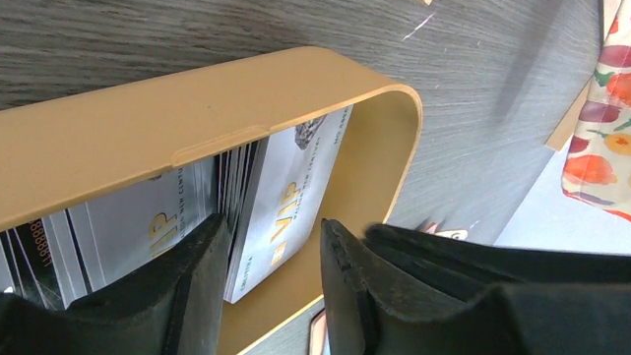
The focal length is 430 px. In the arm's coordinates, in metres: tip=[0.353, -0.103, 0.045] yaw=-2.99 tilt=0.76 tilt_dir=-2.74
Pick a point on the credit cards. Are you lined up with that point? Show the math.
Credit cards: at (285, 196)
Spot straight below the gripper: (272, 219)
Gap right in the image ≈ 0.005 m
Gap up in the image ≈ 0.009 m
Image right, in the arm's axes = (cos(yaw), sin(yaw)) = (cos(-2.99), sin(-2.99)) = (-0.989, -0.151)
Image up, in the arm's axes = (-sin(yaw), cos(yaw)) = (0.151, -0.989)
Move = gap right * image right + gap up * image up = 0.005 * (-0.989, -0.151) + 0.009 * (0.151, -0.989) = (-0.004, -0.010) m
New position = tip + move = (0.353, -0.103) + (-0.004, -0.010) = (0.349, -0.113) m
Distance to move = sqrt((-0.004)^2 + (-0.010)^2) = 0.011 m
Lined up (within 0.02 m)? 0.011 < 0.02, so yes
